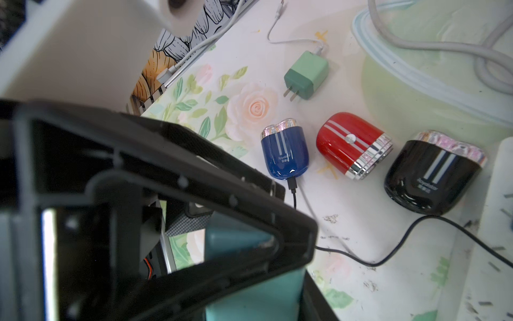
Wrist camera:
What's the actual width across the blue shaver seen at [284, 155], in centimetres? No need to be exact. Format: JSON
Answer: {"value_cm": 5}
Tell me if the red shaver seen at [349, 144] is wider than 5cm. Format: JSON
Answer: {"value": true}
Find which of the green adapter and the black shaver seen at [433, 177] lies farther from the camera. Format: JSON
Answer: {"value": "green adapter"}
